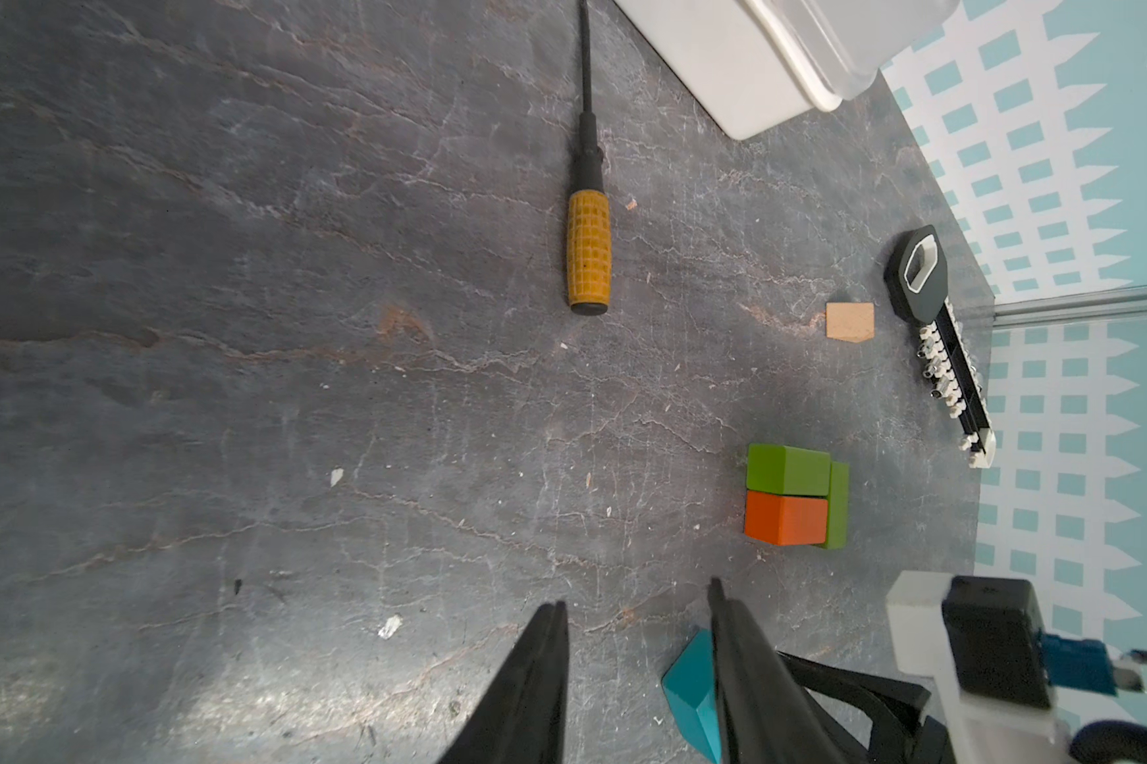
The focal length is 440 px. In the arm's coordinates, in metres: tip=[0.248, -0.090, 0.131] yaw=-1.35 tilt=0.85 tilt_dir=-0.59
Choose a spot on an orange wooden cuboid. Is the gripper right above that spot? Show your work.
Orange wooden cuboid: pixel (786, 520)
Spot straight below the gripper: (453, 530)
Error right in the image ≈ 0.205 m
Error up in the image ≈ -0.019 m (measured in the arm's xy plane; from this camera angle, the point appears above the landing spot)
Image right, in the arm's axes = (cos(yaw), sin(yaw)) = (cos(-1.35), sin(-1.35)) = (0.219, -0.976)
Image up, in the arm's axes = (-sin(yaw), cos(yaw)) = (0.976, 0.219)
Move = error right * image right + error up * image up = 0.205 * (0.219, -0.976) + (-0.019) * (0.976, 0.219) = (0.026, -0.204) m
Target = tip + move = (0.248, -0.090) + (0.026, -0.204) = (0.274, -0.294) m
Distance to move = sqrt(0.026^2 + (-0.204)^2) = 0.206 m
Lined up (within 0.02 m)? 0.206 >= 0.02, so no
